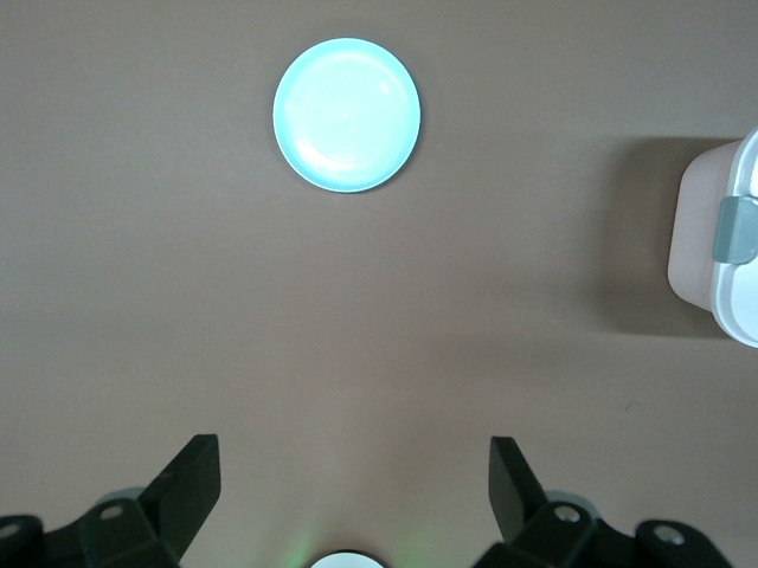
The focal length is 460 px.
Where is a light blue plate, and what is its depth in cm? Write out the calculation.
Location: (346, 101)
Edges: (347, 38), (347, 192)
Apparent span = 192 - 38 = 154 px
True span ≈ 18.6 cm
Depth = focal length × true span / apparent span = 460 × 18.6 / 154 = 55.6 cm
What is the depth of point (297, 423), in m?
0.665
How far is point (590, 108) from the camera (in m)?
0.575
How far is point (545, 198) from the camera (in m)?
0.596
